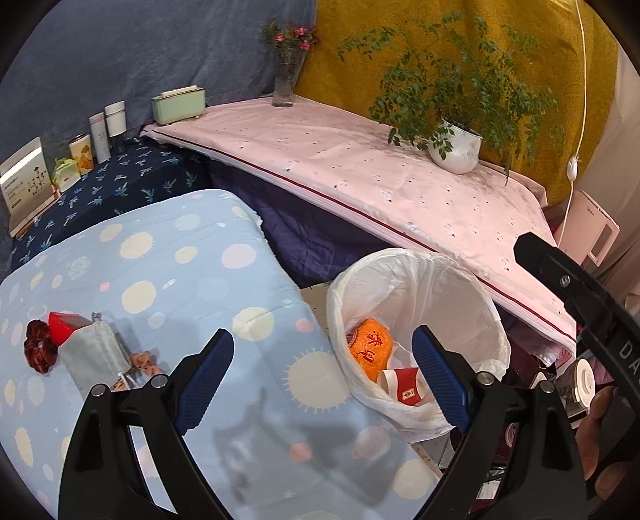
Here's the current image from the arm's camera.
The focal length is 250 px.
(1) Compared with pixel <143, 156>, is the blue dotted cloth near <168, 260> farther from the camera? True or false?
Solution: false
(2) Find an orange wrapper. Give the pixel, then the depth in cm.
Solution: <368, 348>, 40.4 cm
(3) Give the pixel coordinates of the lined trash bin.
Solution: <400, 275>
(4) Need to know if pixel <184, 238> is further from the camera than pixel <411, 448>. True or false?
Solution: true
